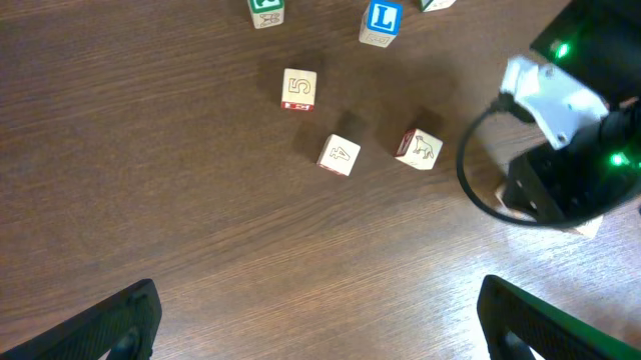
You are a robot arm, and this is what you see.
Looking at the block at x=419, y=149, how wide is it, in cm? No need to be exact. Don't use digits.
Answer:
Four centimetres.
